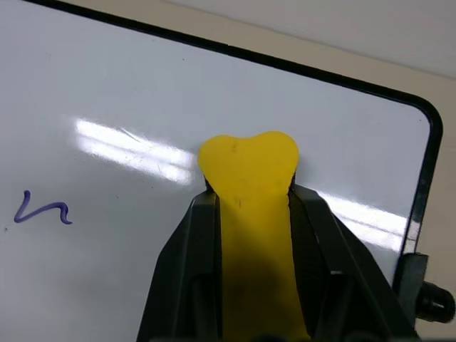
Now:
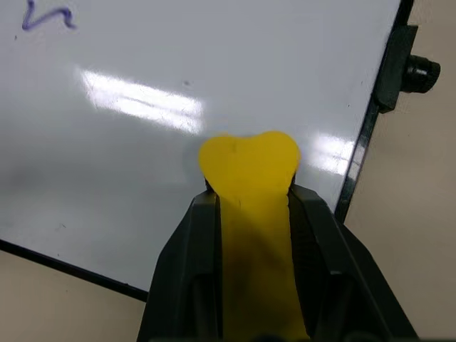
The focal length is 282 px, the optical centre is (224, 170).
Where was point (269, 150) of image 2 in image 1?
moved
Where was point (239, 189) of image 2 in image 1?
moved
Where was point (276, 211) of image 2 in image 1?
moved
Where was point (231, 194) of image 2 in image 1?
moved
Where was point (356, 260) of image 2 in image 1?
on the gripper
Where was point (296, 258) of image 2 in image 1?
on the gripper
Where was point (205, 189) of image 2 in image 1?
on the gripper
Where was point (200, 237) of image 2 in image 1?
on the gripper
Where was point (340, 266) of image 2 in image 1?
on the gripper
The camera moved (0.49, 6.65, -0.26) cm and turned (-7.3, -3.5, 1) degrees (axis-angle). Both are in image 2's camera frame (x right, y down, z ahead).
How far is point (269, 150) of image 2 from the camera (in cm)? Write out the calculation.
In image 1: it moved, so can't triangulate
Estimated depth ≈ 9.6 cm
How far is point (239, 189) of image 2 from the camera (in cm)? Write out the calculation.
In image 1: it moved, so can't triangulate
Estimated depth ≈ 9.2 cm
